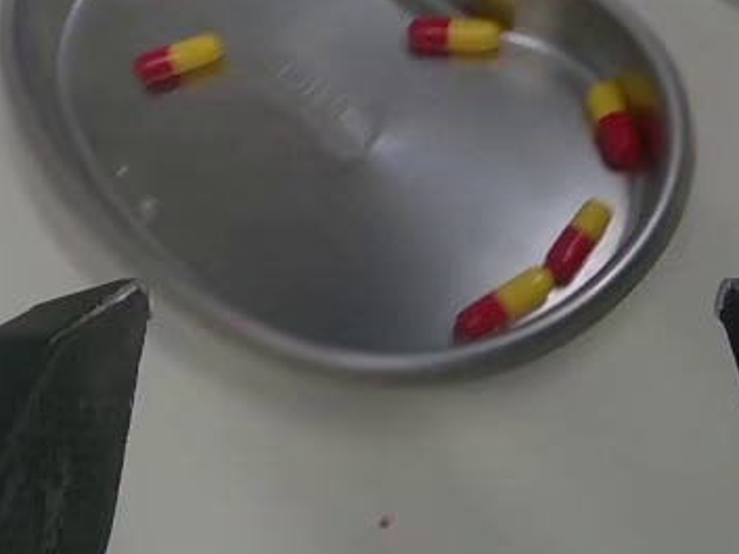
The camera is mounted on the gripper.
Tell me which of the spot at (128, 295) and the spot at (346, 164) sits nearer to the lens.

the spot at (128, 295)

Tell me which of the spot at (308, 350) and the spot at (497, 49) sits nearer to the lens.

the spot at (308, 350)

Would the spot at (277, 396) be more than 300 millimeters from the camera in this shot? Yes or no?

no

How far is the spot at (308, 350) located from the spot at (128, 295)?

~73 millimeters

